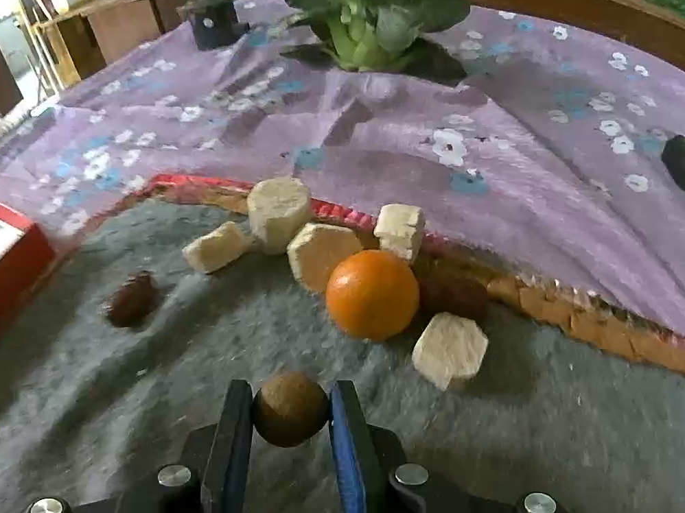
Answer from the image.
(1) The purple flowered cloth — depth? (Unit: centimetres) Return JSON.
Solution: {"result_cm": 18.8}
(2) what depth is the orange fruit at (372, 297) at
(Unit: centimetres) Return JSON.
Solution: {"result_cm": 14.4}
(3) I'm wondering whether the orange fruit at (372, 297) is less wide than 2.1 centimetres. Return JSON.
Solution: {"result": false}
(4) Which object lies further away from the lens, the green plant at (368, 3) or the brown fruit at (287, 405)? Return JSON.
Solution: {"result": "green plant"}
(5) Am I right that the brown fruit at (287, 405) is wider than 4.1 centimetres? Return JSON.
Solution: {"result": false}
